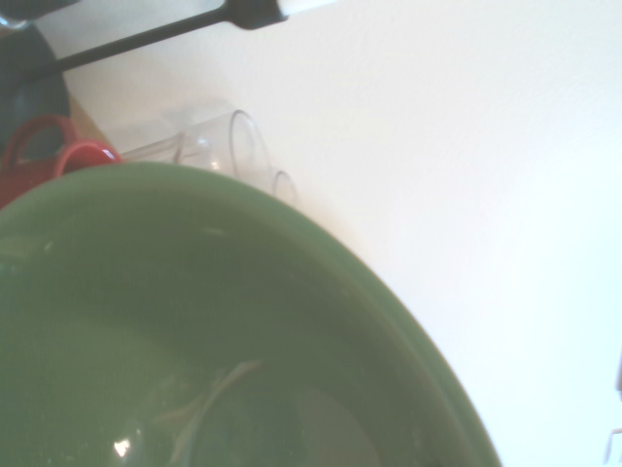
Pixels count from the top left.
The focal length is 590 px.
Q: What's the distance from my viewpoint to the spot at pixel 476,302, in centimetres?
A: 59.3cm
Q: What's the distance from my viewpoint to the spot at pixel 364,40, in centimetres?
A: 50.2cm
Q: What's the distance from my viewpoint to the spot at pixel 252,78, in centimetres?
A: 52.7cm
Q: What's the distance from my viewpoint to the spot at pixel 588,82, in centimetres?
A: 49.5cm
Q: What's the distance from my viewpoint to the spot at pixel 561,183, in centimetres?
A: 53.3cm
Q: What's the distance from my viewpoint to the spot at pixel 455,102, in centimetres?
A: 51.5cm
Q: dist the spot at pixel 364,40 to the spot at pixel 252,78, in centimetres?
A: 10.4cm
